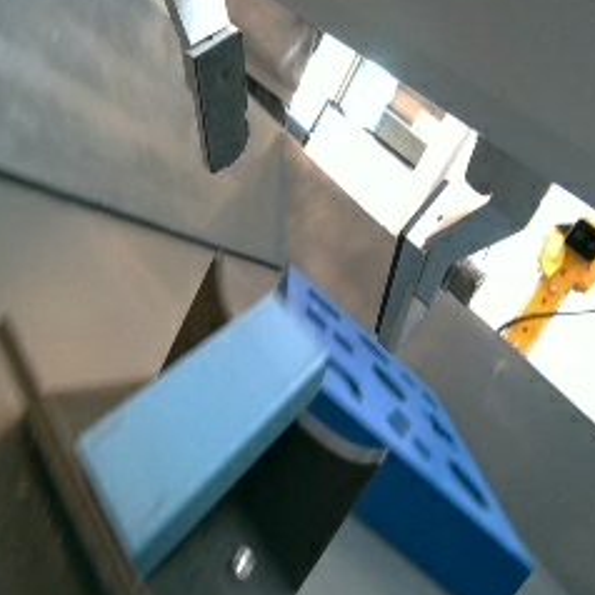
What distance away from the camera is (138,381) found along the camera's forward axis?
0.22m

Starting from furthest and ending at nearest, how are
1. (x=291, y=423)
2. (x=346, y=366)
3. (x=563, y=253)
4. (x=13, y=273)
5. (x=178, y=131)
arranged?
(x=563, y=253) → (x=178, y=131) → (x=346, y=366) → (x=13, y=273) → (x=291, y=423)

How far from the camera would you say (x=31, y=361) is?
187 mm

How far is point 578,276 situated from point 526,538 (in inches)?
11.26

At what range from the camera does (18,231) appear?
252 millimetres

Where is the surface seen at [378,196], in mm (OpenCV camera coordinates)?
(491, -460, 2389)

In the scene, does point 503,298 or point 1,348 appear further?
point 503,298

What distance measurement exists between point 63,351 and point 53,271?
6.4cm

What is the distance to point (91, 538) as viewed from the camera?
0.11 metres

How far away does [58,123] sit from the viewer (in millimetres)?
325

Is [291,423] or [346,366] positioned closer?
[291,423]

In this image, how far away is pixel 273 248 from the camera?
0.65m

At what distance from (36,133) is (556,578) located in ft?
2.18

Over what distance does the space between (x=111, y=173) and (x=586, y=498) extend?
2.033 feet

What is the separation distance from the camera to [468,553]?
293mm

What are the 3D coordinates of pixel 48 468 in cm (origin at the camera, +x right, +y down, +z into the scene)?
(-10.2, 5.3, 15.5)

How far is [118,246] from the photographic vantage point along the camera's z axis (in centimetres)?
33.6

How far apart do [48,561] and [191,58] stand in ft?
0.49

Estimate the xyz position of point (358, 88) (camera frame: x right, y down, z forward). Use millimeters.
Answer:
(497, -1274, 3196)

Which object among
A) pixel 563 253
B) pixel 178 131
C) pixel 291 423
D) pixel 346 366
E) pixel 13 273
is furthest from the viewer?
pixel 563 253

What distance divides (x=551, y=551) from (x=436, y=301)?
27.7cm

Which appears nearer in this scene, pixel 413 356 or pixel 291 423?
pixel 291 423

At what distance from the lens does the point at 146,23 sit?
1.418 ft
